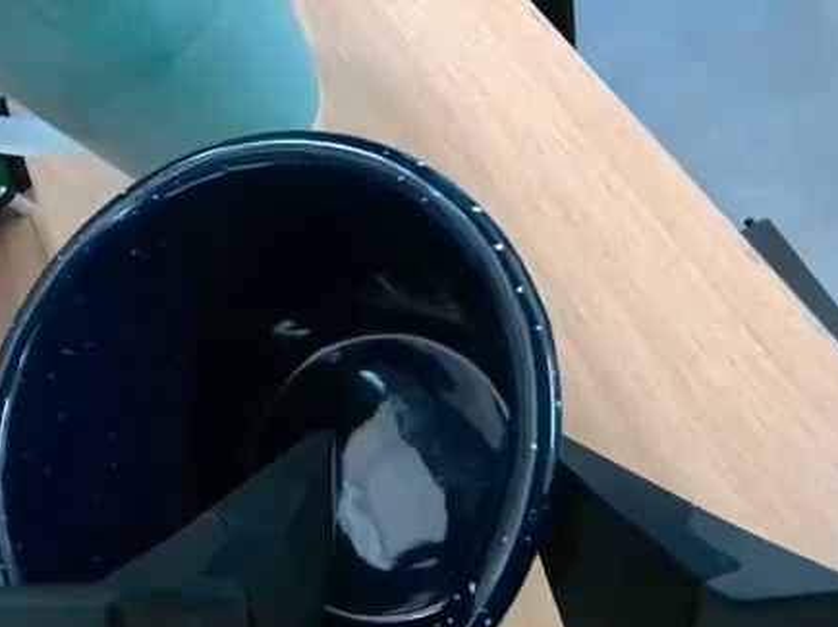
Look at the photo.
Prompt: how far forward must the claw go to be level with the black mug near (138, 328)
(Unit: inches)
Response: 0.8 inches

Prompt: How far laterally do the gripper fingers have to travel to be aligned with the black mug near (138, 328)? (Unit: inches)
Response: Left: 2.3 inches

